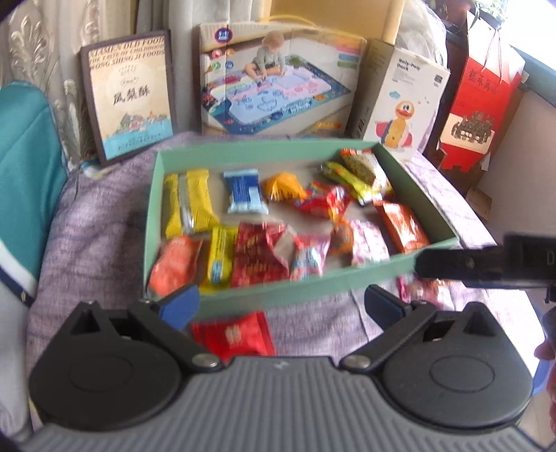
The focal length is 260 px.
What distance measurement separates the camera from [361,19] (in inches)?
15.56

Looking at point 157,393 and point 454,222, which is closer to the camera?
point 157,393

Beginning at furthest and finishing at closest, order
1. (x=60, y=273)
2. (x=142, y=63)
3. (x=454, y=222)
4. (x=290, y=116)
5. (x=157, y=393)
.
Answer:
(x=290, y=116)
(x=454, y=222)
(x=142, y=63)
(x=60, y=273)
(x=157, y=393)

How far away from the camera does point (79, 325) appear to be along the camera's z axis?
0.223ft

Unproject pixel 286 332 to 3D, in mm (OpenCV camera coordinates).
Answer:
(7, 112, 249)

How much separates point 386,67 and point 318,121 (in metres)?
0.188

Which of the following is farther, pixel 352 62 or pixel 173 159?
pixel 352 62

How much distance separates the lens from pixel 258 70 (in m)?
0.405

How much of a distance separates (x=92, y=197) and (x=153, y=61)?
258 millimetres

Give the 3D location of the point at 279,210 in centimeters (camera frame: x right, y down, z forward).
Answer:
(-0.1, -1.7, 35.9)

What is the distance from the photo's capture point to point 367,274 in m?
0.263

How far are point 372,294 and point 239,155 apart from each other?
31.9 centimetres

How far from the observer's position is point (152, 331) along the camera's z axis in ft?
0.229

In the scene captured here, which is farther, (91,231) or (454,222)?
(454,222)

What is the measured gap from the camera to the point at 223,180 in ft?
1.278

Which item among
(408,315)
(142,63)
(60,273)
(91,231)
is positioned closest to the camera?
(408,315)

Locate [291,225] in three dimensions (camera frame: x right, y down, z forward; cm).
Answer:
(1.5, 0.3, 34.6)

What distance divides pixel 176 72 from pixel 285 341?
1.529 feet

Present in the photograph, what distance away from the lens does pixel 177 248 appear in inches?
10.39

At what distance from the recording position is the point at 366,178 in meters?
0.394

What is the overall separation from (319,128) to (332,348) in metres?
0.441

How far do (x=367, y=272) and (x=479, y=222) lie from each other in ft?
1.365

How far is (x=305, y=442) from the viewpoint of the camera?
35 millimetres
